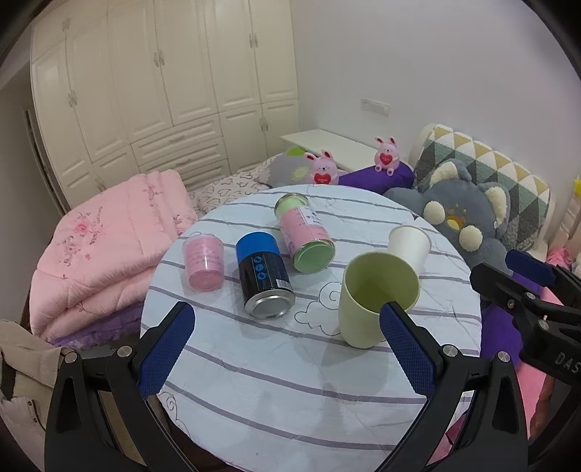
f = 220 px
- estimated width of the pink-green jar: 6.1 centimeters
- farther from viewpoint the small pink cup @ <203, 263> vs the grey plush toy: The grey plush toy
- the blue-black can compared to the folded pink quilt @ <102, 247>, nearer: The blue-black can
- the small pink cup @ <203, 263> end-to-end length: 8.8 centimeters
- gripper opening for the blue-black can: 6.2 centimeters
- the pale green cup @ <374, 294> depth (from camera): 24.7 centimeters
